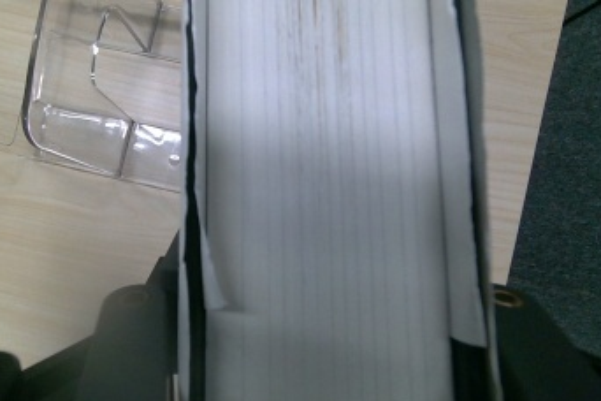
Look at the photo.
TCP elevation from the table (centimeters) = 18
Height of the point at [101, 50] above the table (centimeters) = 0
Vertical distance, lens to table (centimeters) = 30
